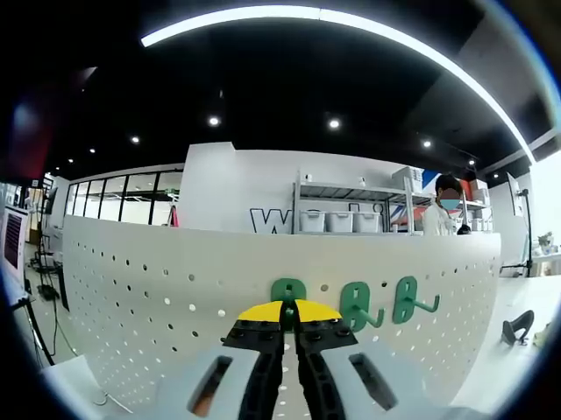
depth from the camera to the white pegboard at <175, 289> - 12.4 cm.
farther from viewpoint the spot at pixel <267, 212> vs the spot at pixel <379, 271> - The spot at pixel <267, 212>.
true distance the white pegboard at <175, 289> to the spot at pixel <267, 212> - 248.3 cm.
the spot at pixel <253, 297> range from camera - 12.5 cm.
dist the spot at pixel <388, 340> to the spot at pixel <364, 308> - 5.1 cm.
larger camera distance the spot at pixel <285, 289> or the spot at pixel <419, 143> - The spot at pixel <419, 143>.
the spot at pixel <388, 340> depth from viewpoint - 11.8 cm.
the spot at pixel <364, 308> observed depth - 12.3 cm.
